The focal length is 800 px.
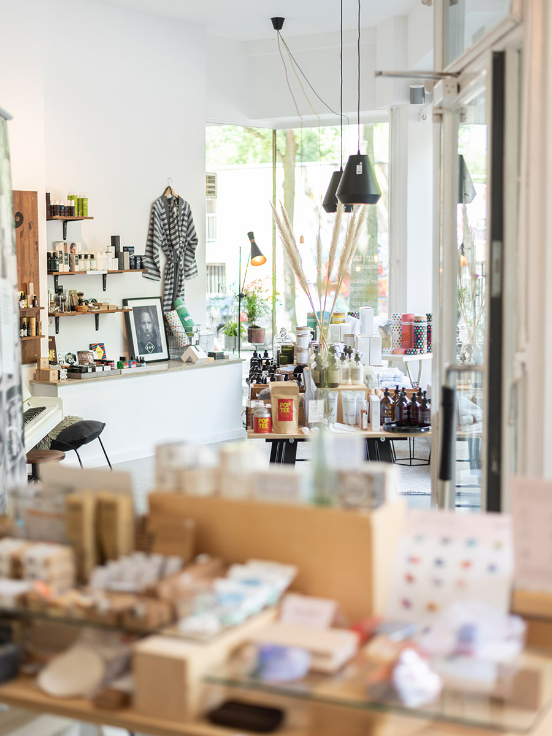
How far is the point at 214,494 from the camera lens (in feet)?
6.31

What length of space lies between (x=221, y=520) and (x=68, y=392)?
4.92 m

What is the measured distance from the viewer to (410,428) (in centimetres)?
496

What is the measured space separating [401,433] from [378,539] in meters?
3.26

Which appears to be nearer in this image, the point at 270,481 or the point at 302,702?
the point at 302,702

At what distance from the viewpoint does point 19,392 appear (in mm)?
2855

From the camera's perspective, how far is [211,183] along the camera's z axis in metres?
9.25

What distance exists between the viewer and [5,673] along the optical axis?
68.3 inches

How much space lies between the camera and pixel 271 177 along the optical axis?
9.56 m

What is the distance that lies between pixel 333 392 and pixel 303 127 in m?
5.10

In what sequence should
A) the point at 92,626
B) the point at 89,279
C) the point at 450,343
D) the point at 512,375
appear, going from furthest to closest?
1. the point at 89,279
2. the point at 450,343
3. the point at 512,375
4. the point at 92,626

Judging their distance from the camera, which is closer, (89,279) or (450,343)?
(450,343)

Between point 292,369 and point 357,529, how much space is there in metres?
4.43

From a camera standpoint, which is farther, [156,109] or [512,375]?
[156,109]

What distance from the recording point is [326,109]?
8875 mm

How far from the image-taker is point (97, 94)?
721cm

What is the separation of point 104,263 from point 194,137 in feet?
6.18

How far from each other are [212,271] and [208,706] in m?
8.25

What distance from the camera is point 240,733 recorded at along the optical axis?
4.95 feet

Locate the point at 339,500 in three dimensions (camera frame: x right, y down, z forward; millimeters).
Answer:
(141, 294, 1784)

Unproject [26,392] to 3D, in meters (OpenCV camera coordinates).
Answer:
(-1.81, 0.18, 5.82)

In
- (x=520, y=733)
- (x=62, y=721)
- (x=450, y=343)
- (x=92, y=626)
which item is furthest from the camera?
(x=450, y=343)

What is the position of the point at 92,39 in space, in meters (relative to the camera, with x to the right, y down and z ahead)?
(-1.64, -2.93, 7.15)
